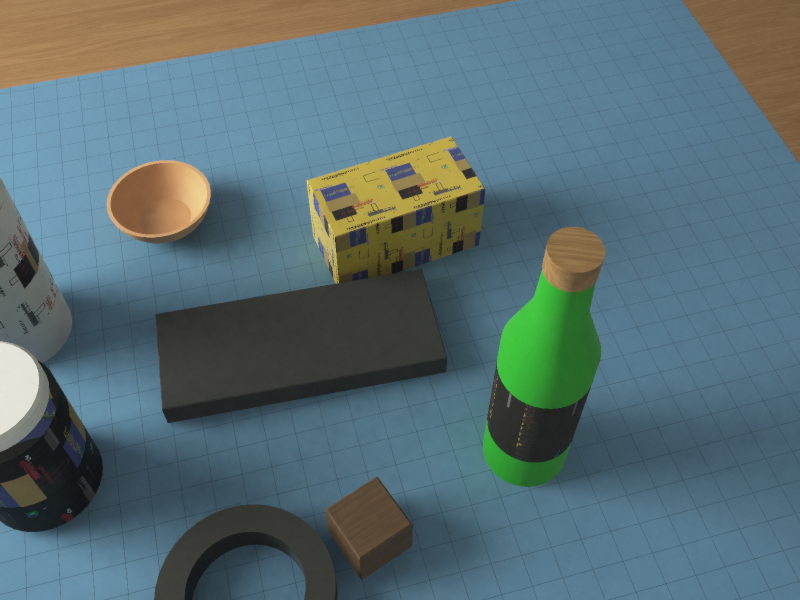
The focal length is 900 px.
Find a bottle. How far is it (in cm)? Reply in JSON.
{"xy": [546, 365], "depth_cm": 51.2}
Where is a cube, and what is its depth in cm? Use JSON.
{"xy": [369, 527], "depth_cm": 57.4}
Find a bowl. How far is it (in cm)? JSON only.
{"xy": [159, 201], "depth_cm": 78.1}
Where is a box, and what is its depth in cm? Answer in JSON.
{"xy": [396, 211], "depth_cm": 68.7}
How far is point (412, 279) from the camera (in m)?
0.711
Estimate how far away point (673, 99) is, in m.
0.863
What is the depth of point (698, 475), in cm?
63.9
